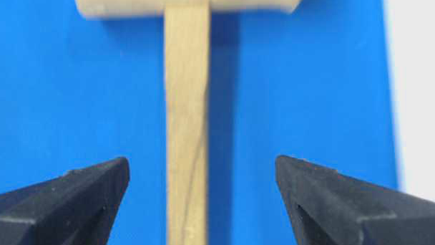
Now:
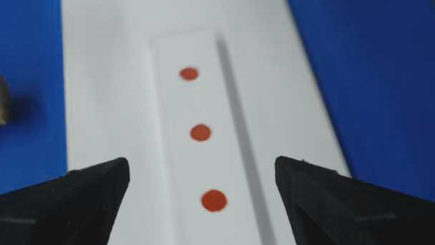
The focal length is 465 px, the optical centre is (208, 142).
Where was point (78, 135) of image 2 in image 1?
[400, 28]
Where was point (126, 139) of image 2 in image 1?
out of view
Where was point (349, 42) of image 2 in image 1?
out of view
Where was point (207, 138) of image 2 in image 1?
out of view
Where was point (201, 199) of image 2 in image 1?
out of view
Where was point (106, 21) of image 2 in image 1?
out of view
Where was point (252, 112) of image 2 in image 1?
out of view
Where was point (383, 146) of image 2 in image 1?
out of view
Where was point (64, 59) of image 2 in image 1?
out of view
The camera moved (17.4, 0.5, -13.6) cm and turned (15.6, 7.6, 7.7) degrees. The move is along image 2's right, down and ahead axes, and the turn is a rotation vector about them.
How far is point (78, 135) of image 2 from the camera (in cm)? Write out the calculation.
In image 1: (400, 28)
Lens distortion: small
With the camera's turn undone = (400, 28) rotated by (-15.6, -7.6, -7.7) degrees = (319, 140)
Shift in x = 319 - 78 = 241 px
Pixels from centre = 319 - 208 = 111 px
Depth = (focal length * move right - pixels from centre * move ahead) / shift = (465 * 17.4 - 111 * (-13.6)) / 241 = (8091 - (-1509.6)) / 241 = 9600.6 / 241 = 39.8 cm
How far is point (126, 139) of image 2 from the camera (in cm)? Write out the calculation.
In image 1: out of view, so can't triangulate
Depth by eye ≈ 39.5 cm
